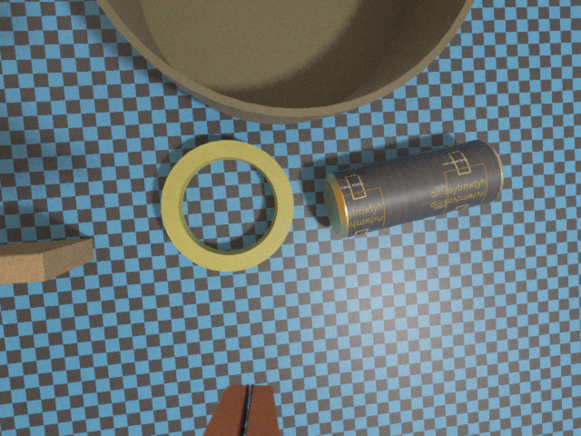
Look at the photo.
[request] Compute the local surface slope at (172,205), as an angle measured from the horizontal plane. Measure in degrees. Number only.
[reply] 0
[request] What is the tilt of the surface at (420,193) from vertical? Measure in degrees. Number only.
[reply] 83
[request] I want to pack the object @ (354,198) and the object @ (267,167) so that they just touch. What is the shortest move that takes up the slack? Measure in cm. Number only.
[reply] 2.7
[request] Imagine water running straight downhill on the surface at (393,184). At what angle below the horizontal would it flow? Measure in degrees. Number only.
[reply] 16
